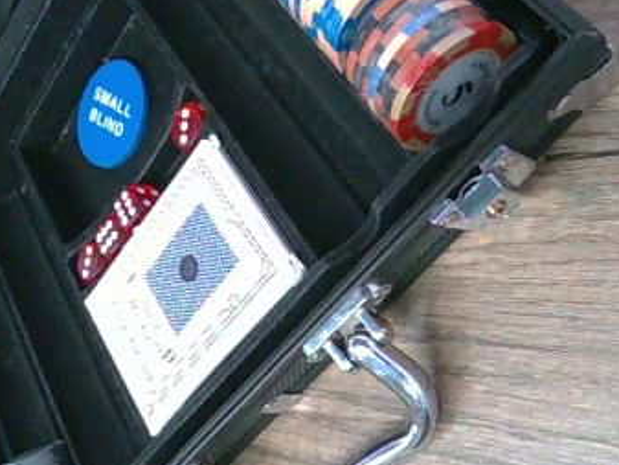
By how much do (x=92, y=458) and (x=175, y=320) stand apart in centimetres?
8.2

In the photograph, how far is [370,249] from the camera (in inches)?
7.90

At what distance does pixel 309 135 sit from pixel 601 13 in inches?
3.82

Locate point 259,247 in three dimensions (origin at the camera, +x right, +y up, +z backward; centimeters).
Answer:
(-1.6, -0.5, -23.1)

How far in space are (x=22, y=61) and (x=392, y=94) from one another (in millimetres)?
197

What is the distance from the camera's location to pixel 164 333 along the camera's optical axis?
0.254 metres

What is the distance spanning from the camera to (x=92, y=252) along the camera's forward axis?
11.60 inches

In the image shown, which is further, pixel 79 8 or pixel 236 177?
pixel 79 8

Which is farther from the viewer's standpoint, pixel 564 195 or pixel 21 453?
pixel 21 453

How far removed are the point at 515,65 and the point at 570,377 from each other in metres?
0.084

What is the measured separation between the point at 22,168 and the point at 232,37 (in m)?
0.126

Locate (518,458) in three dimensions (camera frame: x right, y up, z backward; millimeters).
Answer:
(59, -63, -202)

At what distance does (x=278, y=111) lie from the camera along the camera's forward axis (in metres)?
0.258

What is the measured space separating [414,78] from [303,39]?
3.24 inches

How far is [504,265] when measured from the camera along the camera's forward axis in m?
0.210

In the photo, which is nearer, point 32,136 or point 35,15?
point 35,15

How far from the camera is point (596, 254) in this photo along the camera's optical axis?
0.639 feet

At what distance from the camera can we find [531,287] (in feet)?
0.672

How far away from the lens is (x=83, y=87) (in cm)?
33.3

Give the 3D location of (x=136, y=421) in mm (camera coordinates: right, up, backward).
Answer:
(-66, -72, -266)

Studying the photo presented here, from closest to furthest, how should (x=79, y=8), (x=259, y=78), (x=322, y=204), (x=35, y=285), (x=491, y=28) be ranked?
(x=491, y=28) < (x=322, y=204) < (x=259, y=78) < (x=79, y=8) < (x=35, y=285)

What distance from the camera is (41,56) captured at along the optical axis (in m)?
0.315

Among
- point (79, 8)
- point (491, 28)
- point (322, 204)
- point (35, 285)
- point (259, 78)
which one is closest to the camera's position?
point (491, 28)
